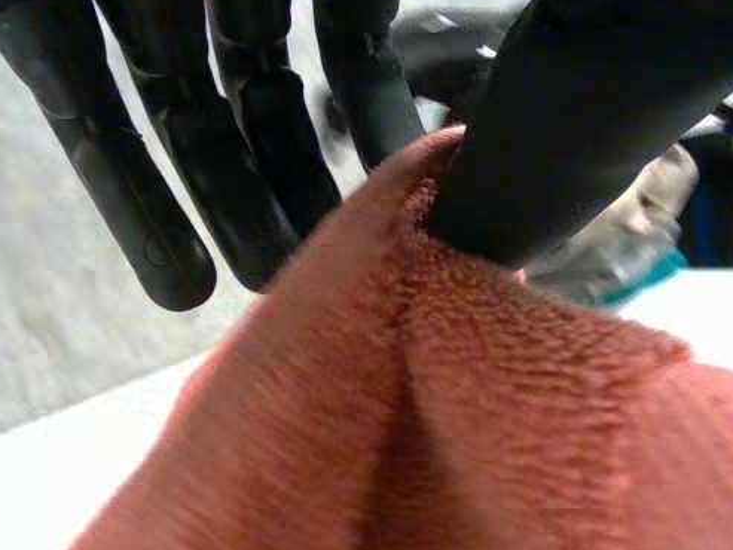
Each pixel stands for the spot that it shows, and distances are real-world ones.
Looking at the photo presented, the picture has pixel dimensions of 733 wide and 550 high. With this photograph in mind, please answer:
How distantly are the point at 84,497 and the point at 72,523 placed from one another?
0.127 feet

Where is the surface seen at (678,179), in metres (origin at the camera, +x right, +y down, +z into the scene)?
(0.339, -0.104, 0.657)

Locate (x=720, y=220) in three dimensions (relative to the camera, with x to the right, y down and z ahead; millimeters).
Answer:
(1047, -159, 1787)

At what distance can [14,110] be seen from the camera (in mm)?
630

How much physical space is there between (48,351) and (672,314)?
680 mm

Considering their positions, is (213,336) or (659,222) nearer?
(659,222)

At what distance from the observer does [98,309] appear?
69.4 cm

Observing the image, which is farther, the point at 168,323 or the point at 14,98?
the point at 168,323

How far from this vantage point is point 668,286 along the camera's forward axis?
68.3 cm

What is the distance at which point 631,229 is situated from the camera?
621mm

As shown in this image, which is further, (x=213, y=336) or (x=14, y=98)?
(x=213, y=336)

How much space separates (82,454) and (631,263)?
22.64 inches

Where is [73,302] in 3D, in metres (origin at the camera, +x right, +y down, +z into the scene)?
(-0.349, 0.033, 0.674)

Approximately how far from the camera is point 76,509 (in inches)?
16.39

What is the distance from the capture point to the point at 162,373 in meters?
0.74

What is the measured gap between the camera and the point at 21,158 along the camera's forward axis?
0.64 meters

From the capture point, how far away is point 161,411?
59.6cm

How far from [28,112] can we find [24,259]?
166 mm

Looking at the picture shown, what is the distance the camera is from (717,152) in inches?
68.72

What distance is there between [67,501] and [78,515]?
0.03m

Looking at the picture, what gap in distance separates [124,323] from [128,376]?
0.07 metres
